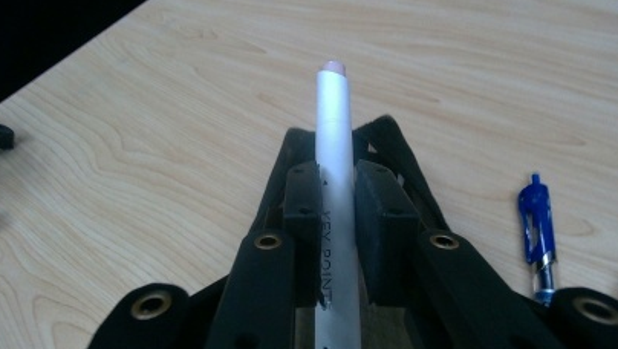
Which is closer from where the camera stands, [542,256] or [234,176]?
[542,256]

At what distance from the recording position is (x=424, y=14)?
333mm

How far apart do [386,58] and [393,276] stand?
265 millimetres

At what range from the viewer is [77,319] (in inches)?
8.18

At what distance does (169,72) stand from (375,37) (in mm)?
214

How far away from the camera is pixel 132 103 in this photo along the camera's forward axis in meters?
0.325

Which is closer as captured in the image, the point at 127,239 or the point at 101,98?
the point at 127,239

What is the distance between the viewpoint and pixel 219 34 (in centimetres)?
37.1

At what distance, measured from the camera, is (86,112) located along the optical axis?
328 mm

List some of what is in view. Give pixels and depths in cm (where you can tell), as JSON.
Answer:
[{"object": "blue pen", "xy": [539, 222], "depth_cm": 19.0}, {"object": "white pen", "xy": [332, 146]}]

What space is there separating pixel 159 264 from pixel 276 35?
0.254 m

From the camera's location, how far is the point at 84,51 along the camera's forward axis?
0.398m

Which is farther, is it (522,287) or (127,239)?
(127,239)

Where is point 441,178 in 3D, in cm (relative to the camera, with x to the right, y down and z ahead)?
(9.0, 0.3, 22.6)

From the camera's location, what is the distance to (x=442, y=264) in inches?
2.54

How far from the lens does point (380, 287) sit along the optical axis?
0.258 ft

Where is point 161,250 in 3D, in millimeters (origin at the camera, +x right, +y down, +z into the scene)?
(-102, 52, 227)

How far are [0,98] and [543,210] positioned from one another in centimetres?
58.3
